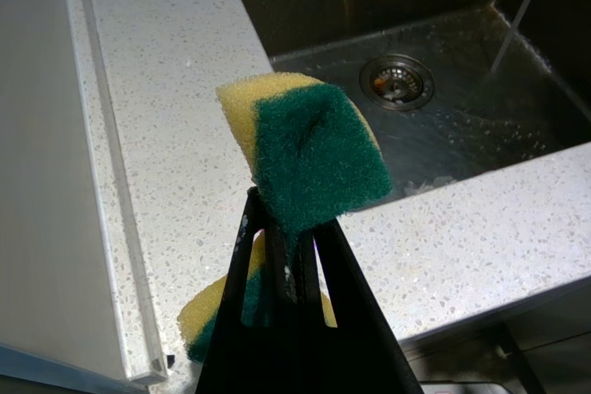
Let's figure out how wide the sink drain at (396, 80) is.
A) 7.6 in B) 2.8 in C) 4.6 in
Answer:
C)
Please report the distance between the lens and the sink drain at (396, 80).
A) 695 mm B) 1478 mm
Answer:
A)
